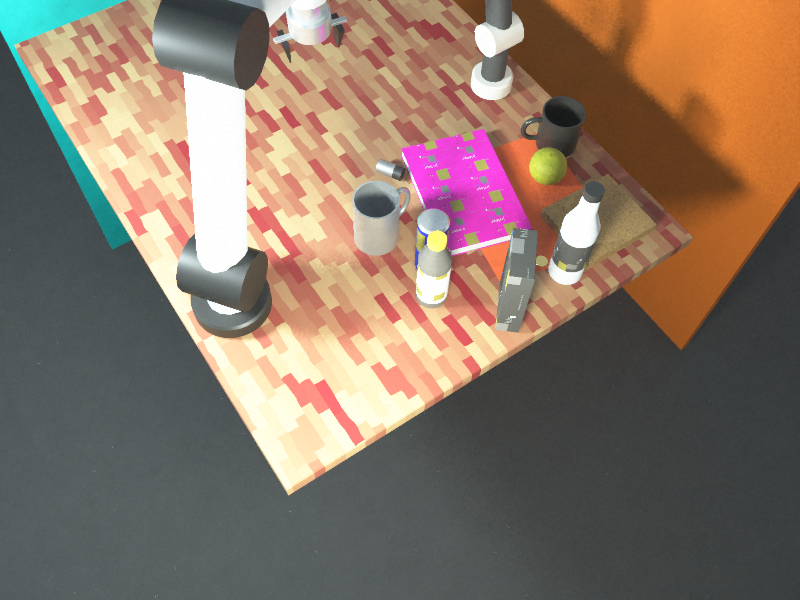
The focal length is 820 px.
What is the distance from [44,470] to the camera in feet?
6.619

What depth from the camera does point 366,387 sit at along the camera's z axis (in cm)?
132.8

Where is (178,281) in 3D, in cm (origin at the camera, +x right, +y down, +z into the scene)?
(-34.5, -2.9, 128.1)

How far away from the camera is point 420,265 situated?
4.304 ft

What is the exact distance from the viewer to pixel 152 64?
1.676 m

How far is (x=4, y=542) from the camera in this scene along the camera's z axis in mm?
1929

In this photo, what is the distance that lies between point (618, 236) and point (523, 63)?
90.1 centimetres

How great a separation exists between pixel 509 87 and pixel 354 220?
0.471m

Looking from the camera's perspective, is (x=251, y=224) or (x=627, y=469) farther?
(x=627, y=469)

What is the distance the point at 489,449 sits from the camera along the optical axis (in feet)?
6.785

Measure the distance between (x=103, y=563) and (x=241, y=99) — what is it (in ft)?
4.262

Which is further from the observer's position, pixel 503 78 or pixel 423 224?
pixel 503 78

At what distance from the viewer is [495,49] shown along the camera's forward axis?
59.96 inches

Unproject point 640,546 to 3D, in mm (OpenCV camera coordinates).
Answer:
(571, 585, 1955)

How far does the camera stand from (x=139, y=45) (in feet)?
5.586

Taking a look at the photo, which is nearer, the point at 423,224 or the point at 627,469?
the point at 423,224

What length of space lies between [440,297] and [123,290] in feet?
4.022
